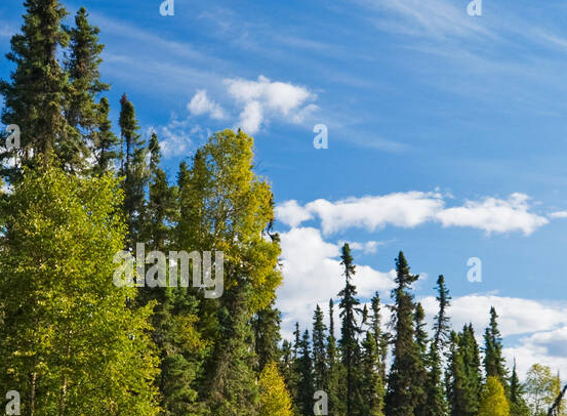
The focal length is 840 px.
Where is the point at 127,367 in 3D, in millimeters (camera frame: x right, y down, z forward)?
(-7153, 7289, 37720)

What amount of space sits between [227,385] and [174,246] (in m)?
10.4

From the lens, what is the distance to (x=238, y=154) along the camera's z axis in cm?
5929

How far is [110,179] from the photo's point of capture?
41.6 m

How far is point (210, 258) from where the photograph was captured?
57495 millimetres

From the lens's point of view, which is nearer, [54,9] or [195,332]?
[54,9]

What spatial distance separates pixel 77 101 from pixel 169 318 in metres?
14.3

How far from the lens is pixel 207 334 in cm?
5931

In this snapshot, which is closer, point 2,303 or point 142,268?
point 2,303

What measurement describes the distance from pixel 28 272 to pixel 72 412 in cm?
680

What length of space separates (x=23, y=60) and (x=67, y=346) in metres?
17.5

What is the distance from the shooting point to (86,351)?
3698 cm

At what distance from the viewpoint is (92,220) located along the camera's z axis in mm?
40419

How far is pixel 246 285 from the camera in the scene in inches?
2274

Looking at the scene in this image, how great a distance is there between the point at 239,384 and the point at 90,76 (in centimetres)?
2331

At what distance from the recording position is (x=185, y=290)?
192 ft

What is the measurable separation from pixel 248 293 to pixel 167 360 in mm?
9113

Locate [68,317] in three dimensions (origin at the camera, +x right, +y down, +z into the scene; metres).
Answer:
(-9.78, 4.90, 37.20)

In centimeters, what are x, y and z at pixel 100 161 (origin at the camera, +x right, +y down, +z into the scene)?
(-1210, -312, 5548)

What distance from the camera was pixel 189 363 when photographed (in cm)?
5177
